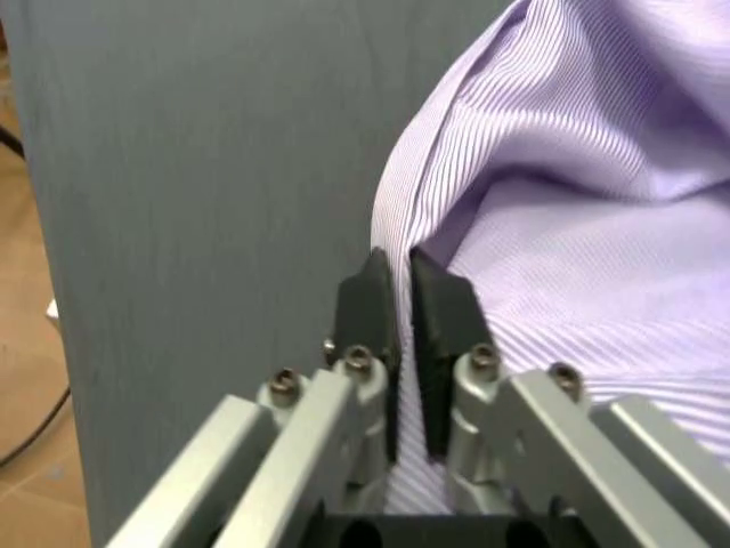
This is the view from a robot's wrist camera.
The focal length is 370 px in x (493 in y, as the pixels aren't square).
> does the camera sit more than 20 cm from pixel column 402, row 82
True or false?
True.
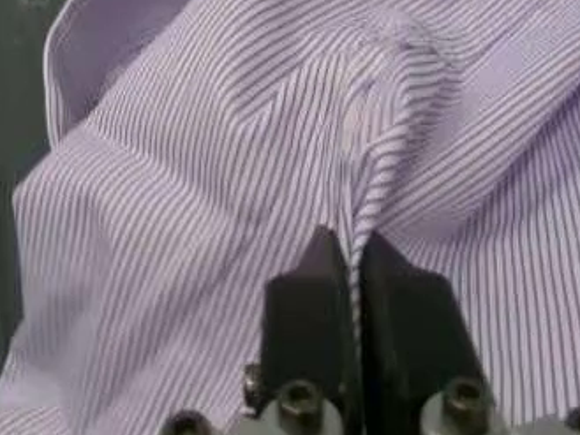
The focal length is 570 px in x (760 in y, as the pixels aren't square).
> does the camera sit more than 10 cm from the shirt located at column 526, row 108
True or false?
True.
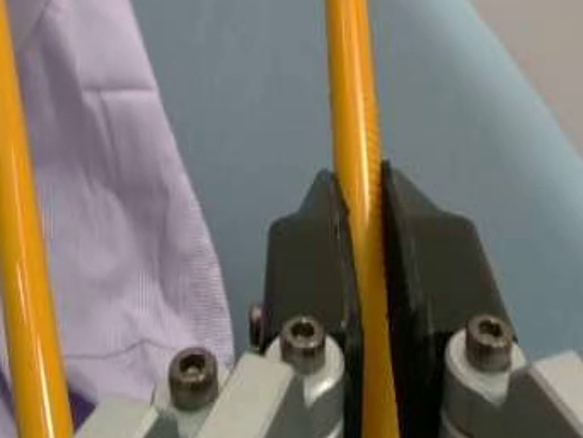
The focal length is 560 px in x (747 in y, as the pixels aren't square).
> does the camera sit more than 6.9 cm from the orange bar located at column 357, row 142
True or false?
True.
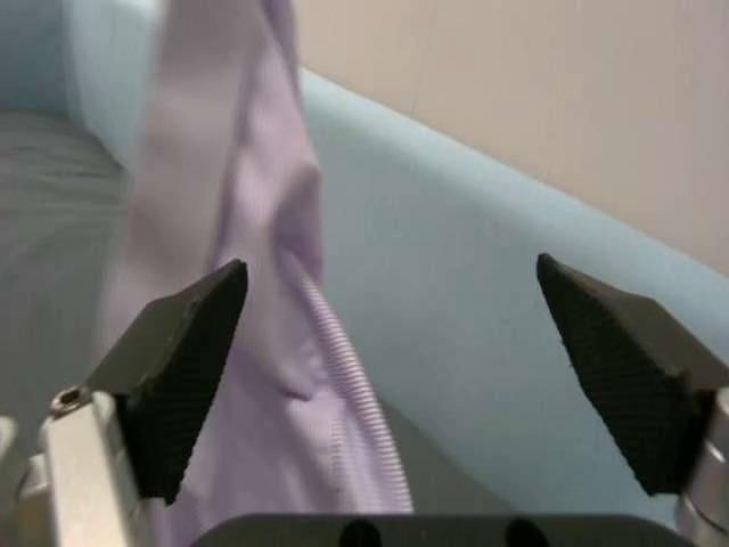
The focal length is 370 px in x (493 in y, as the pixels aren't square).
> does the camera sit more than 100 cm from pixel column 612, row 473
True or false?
False.
